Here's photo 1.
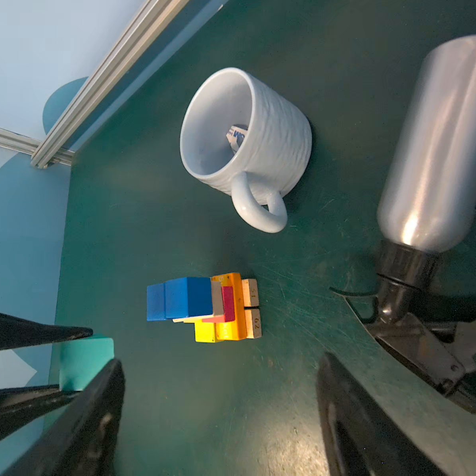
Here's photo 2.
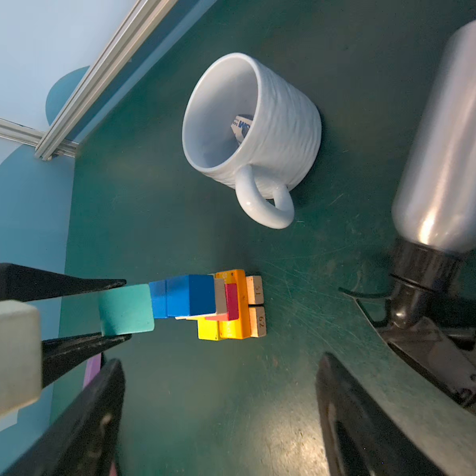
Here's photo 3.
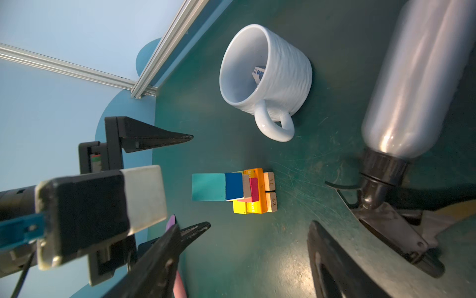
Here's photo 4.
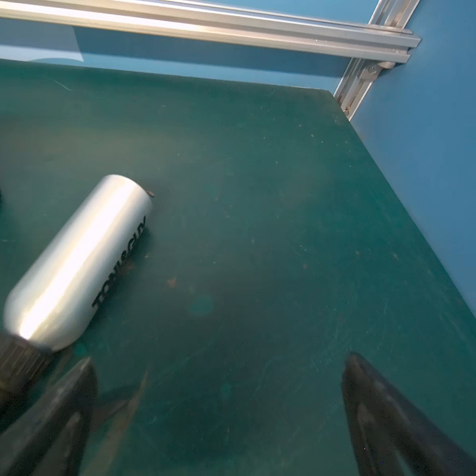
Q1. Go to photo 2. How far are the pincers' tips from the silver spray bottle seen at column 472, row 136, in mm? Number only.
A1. 164

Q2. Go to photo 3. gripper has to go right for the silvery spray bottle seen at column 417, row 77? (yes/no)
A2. Yes

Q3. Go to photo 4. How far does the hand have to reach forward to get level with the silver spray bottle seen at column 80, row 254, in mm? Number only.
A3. 77

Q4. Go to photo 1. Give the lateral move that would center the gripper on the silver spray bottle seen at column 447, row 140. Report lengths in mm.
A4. right 132

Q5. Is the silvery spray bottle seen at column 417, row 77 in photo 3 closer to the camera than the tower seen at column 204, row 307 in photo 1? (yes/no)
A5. Yes

